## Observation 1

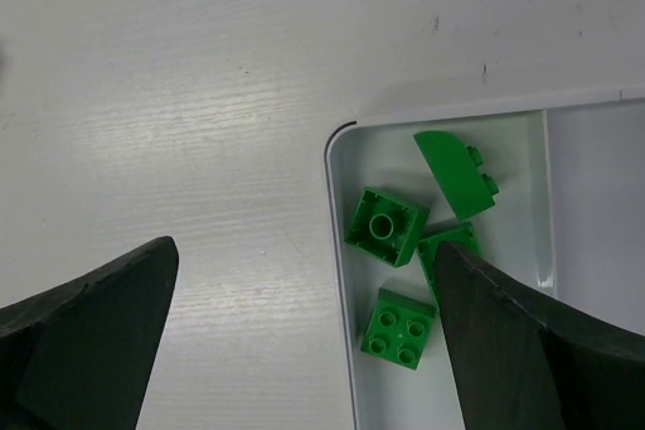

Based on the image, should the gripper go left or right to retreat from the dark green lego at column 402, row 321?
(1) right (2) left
(2)

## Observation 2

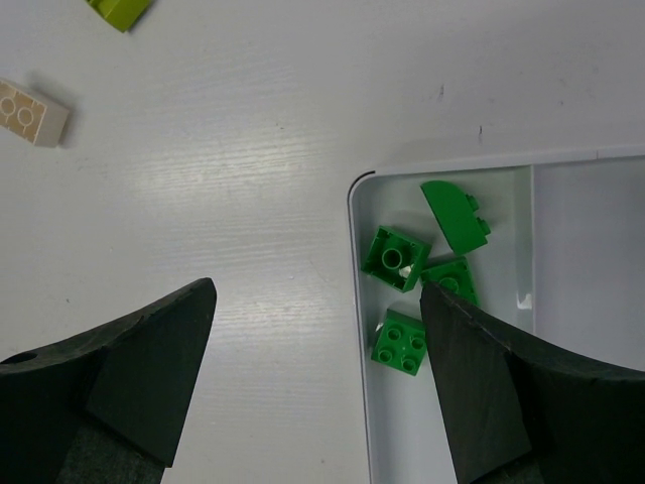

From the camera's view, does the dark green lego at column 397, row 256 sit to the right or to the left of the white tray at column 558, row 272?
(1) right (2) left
(2)

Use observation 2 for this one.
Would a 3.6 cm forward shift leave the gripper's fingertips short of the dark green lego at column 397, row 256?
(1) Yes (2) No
(1)

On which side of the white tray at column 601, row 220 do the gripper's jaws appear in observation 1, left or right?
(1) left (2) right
(1)

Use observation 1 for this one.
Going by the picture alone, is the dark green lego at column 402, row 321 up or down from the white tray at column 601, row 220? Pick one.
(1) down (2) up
(1)

